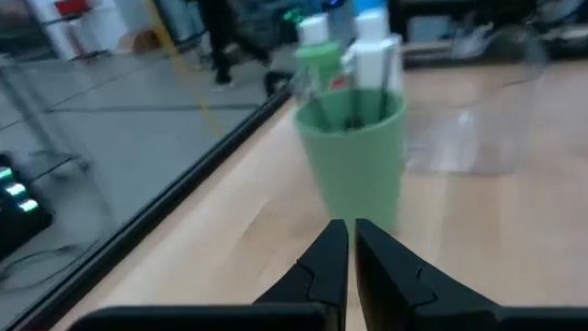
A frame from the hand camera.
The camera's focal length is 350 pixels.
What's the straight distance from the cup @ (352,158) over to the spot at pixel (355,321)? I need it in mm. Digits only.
118
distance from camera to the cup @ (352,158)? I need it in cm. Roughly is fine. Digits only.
25
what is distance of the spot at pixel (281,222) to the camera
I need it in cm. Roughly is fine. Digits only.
36
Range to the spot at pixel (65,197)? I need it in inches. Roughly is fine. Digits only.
96
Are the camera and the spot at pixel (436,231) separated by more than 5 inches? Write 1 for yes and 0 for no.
1
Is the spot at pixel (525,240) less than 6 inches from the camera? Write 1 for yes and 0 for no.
0
